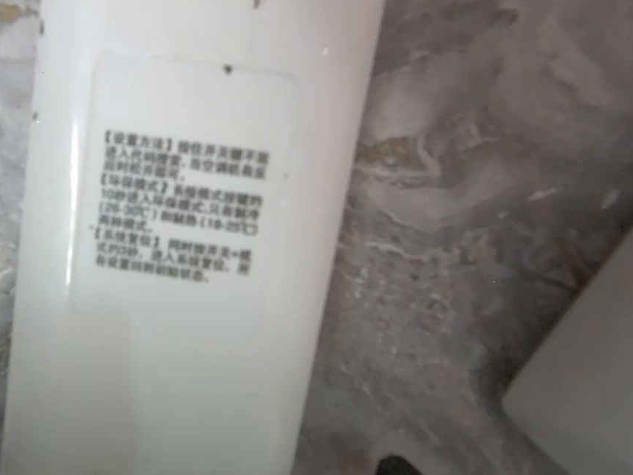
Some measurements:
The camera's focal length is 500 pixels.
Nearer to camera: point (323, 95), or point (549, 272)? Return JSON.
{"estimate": "point (323, 95)"}
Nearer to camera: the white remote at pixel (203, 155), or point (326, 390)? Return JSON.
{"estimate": "white remote at pixel (203, 155)"}
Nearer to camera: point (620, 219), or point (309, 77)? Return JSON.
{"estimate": "point (309, 77)"}
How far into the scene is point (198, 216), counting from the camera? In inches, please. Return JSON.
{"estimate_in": 3.1}
